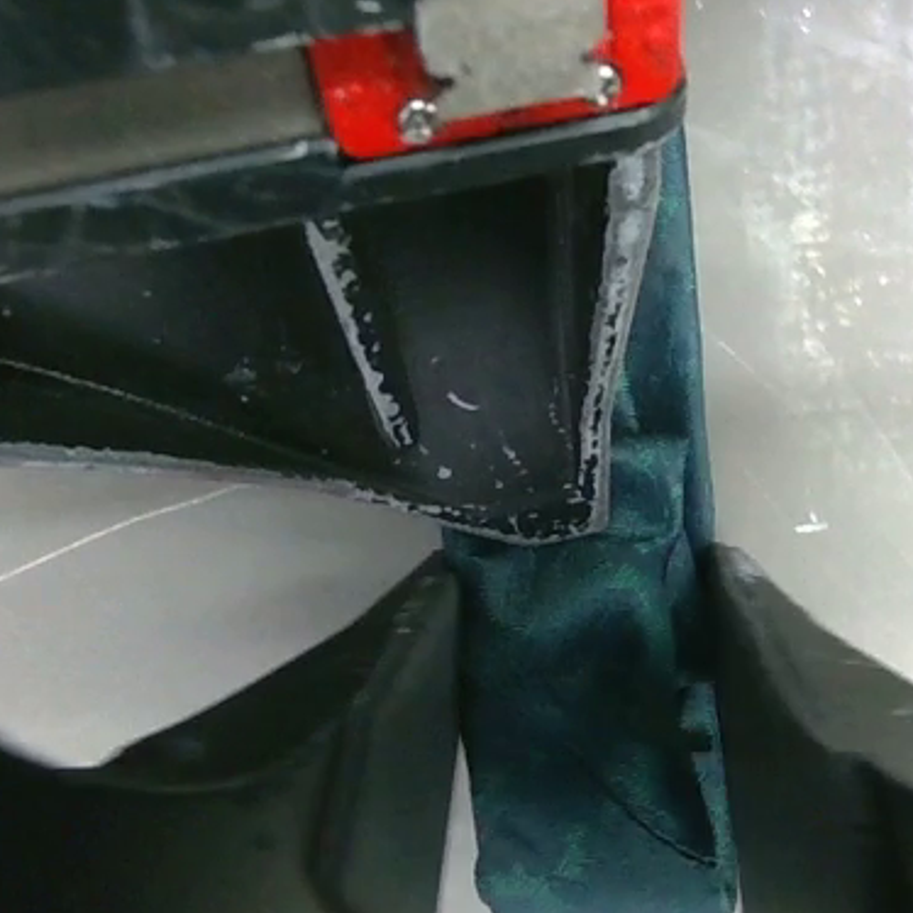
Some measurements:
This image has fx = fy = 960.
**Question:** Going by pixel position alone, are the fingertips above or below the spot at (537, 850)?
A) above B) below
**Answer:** A

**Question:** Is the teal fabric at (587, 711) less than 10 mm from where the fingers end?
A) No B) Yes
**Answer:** A

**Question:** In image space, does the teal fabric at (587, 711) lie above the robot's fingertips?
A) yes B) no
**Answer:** B

